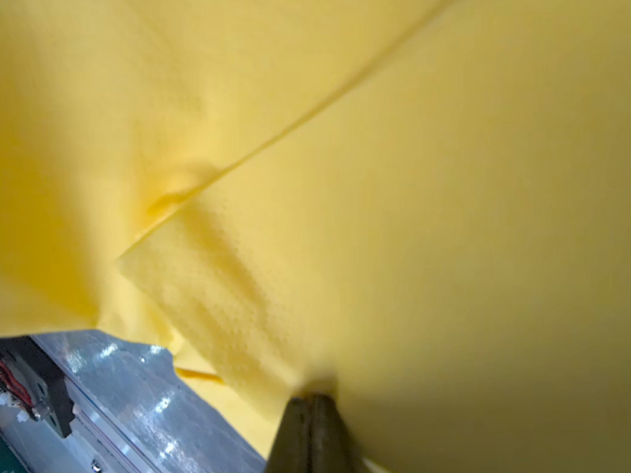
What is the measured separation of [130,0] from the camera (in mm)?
57

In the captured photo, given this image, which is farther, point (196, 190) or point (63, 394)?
point (63, 394)

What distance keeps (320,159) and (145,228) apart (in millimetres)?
47

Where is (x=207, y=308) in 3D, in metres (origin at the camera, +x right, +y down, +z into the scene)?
(-0.023, 0.014, 0.090)

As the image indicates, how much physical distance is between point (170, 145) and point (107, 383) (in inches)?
6.64

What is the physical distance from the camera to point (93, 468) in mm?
291

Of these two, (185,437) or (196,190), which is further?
(185,437)

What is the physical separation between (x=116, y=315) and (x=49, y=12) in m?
0.071

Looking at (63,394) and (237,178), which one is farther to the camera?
(63,394)

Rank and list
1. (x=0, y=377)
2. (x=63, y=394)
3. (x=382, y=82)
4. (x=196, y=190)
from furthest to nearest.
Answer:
(x=0, y=377)
(x=63, y=394)
(x=196, y=190)
(x=382, y=82)

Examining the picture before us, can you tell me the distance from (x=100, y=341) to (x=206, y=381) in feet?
0.288

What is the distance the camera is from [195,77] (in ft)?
0.205

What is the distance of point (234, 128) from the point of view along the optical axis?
0.067 m

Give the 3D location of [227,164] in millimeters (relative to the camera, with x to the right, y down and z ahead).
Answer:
(-16, -13, 72)

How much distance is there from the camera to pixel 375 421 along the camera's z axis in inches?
3.30

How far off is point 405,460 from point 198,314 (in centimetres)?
5.0

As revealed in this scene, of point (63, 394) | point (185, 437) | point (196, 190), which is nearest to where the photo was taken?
point (196, 190)

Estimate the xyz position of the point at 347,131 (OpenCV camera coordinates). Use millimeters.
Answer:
(5, -14, 58)

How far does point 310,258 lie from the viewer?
2.92 inches

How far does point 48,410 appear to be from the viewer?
0.269 m

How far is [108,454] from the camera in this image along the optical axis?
262mm

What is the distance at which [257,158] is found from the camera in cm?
6.7

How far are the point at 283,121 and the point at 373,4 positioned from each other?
0.021 metres
